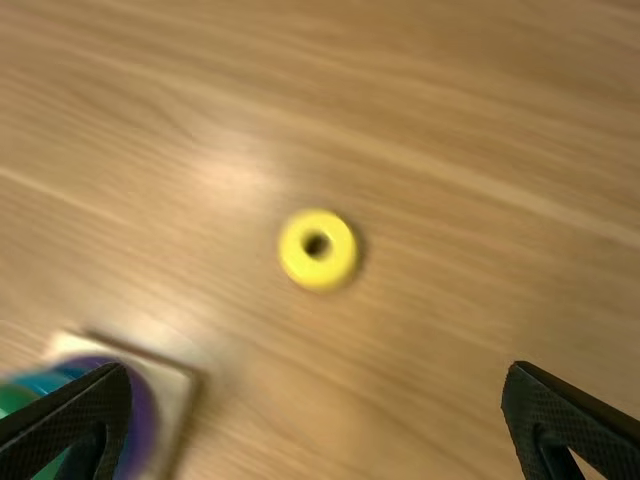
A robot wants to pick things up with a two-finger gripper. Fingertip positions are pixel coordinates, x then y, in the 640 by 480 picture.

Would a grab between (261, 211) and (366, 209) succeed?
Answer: No

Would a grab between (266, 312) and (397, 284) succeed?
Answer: No

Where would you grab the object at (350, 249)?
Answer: [[265, 260], [372, 247]]

